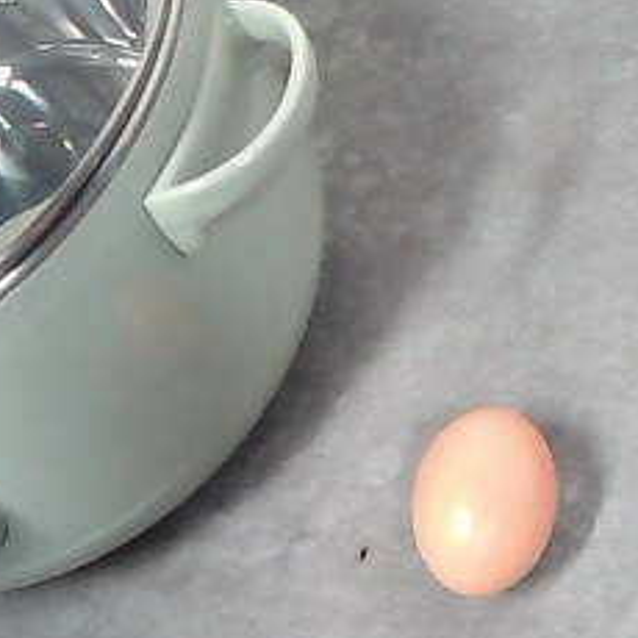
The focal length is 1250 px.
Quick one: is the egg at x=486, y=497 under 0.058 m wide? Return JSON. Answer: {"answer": true}
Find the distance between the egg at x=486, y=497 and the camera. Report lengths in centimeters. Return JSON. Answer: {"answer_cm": 35.4}
